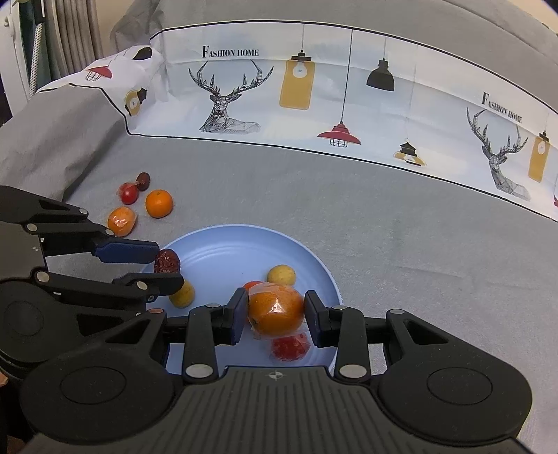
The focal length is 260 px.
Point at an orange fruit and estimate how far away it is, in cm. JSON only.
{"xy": [157, 200], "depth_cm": 31.6}
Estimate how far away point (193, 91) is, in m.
0.53
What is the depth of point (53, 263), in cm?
26.4
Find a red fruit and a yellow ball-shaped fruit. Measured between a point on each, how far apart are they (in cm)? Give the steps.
Red fruit: at (293, 347), depth: about 19.6 cm
Yellow ball-shaped fruit: at (283, 275), depth: about 24.8 cm
Offset across the image: about 5.2 cm
Depth offset = 24.8 - 19.6 = 5.2 cm
Total distance = sqrt(offset across the image^2 + depth offset^2) = sqrt(5.2^2 + 5.2^2) = 7.4 cm
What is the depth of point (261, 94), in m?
0.50
